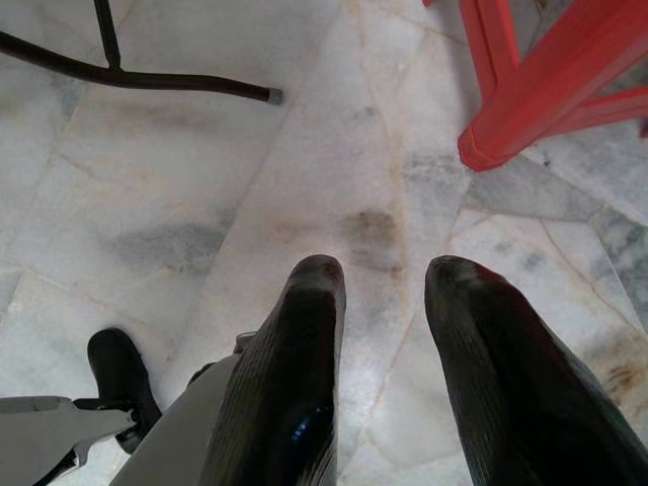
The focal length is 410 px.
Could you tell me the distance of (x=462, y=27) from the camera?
2.288 ft

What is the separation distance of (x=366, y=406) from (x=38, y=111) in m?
0.730

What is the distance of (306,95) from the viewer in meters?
0.686

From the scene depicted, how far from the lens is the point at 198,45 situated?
696 mm

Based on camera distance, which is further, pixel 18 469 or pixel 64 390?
pixel 64 390

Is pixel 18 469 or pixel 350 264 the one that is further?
pixel 350 264

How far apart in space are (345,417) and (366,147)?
0.436 metres

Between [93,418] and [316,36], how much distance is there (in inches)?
25.87

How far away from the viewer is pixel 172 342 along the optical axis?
25.61 inches

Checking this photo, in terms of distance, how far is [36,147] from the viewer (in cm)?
68.3

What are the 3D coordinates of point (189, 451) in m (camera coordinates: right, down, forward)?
(-0.045, 0.071, 0.136)

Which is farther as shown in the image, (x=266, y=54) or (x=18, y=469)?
(x=266, y=54)

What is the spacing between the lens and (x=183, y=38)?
2.287 ft

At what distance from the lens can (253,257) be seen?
2.171 ft

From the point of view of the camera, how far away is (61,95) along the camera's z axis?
690mm

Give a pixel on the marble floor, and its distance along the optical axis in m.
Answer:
(203, 182), 0.673 m

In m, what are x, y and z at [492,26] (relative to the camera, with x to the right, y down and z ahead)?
(0.215, -0.273, 0.524)

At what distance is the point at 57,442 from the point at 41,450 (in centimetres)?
1.9
